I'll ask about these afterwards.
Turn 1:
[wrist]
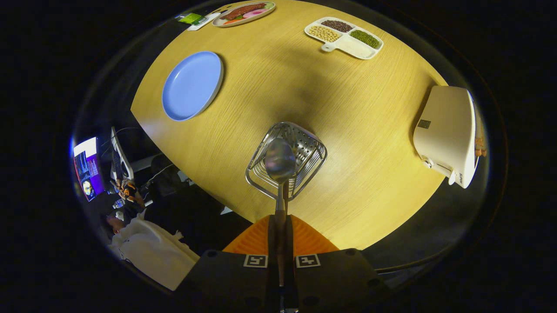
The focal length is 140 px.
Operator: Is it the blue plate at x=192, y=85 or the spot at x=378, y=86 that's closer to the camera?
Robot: The spot at x=378, y=86.
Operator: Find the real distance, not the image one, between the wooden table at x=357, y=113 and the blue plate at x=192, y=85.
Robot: 382 mm.
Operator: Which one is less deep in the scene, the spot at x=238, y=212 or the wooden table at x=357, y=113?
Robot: The wooden table at x=357, y=113.
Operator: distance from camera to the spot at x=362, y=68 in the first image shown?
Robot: 191 mm.
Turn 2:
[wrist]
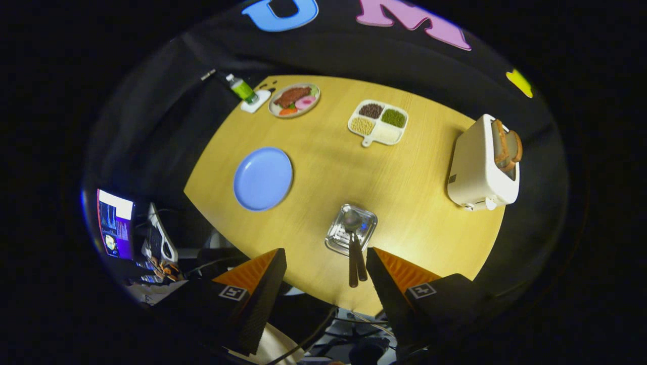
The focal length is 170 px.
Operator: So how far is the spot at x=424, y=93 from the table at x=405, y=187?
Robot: 447 mm.
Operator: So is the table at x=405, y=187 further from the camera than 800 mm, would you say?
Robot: No.
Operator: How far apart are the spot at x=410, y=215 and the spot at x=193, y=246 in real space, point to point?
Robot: 1611 mm.
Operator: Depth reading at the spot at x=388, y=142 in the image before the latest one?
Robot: 235 mm.
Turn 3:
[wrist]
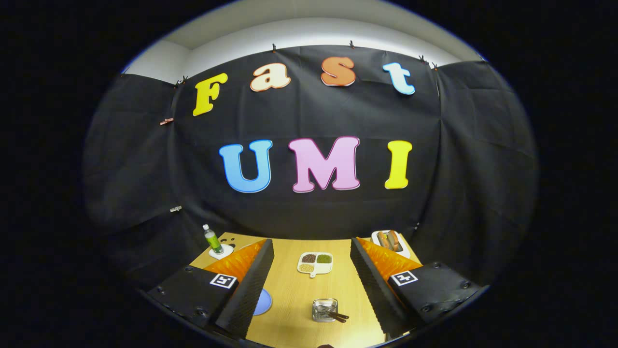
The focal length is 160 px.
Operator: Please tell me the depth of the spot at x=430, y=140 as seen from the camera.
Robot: 688 mm.
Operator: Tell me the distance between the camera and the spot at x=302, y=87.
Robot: 680 mm.
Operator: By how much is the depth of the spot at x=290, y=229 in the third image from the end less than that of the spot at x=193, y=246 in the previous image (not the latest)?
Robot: 902 mm.
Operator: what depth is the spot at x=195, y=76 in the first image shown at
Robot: 239 mm.
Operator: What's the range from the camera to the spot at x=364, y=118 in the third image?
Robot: 700 mm.
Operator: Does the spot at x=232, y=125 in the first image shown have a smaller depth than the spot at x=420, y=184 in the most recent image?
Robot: Yes.
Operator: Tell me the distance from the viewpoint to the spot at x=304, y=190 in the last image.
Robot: 818 mm.
